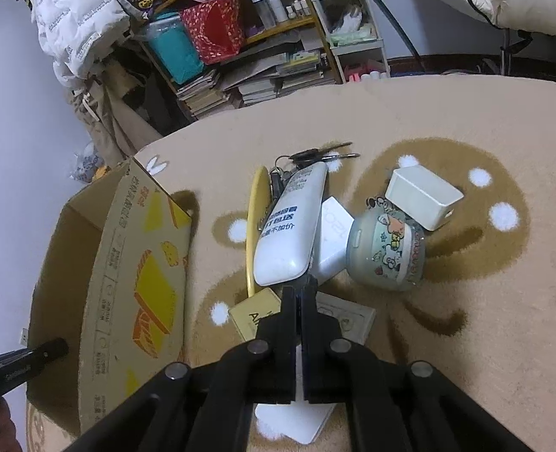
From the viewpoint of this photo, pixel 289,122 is thirty-four centimetres away.
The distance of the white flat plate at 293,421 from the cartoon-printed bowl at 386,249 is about thirteen centimetres.
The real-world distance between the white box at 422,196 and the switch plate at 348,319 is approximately ten centimetres.
